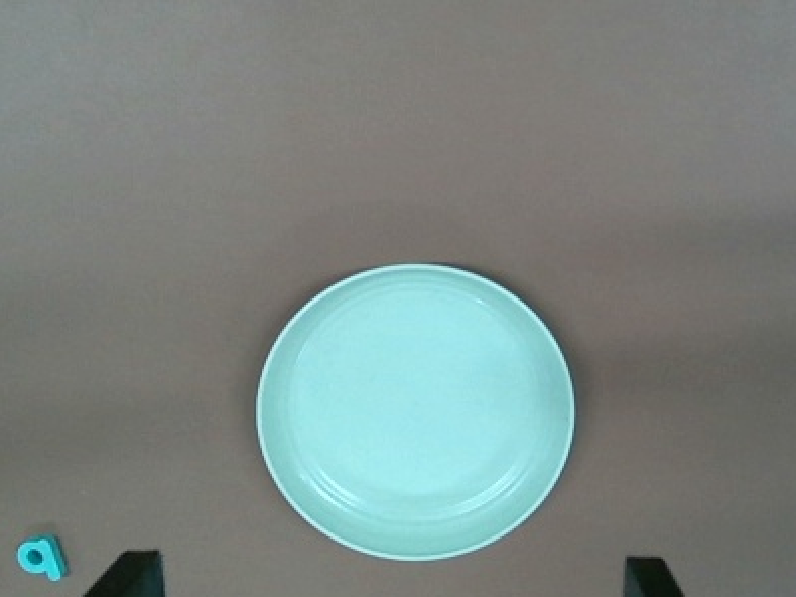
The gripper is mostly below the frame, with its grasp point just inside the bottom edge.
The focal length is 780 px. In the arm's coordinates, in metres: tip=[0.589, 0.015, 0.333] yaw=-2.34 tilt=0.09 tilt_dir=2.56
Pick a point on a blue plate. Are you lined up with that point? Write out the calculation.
Blue plate: at (418, 388)
Spot straight below the gripper: (420, 277)
Offset right in the image ≈ -0.003 m
Offset up in the image ≈ -0.074 m
Image right, in the arm's axes = (cos(yaw), sin(yaw)) = (cos(-2.34), sin(-2.34)) = (-0.696, -0.718)
Image up, in the arm's axes = (-sin(yaw), cos(yaw)) = (0.718, -0.696)
Move = offset right × image right + offset up × image up = -0.003 × (-0.696, -0.718) + (-0.074) × (0.718, -0.696) = (-0.051, 0.054) m
Target = tip + move = (0.589, 0.015) + (-0.051, 0.054) = (0.538, 0.069) m
Length of the move = √((-0.051)² + 0.054²) = 0.074 m
Lined up (within 0.02 m)? 0.074 ≥ 0.02, so no
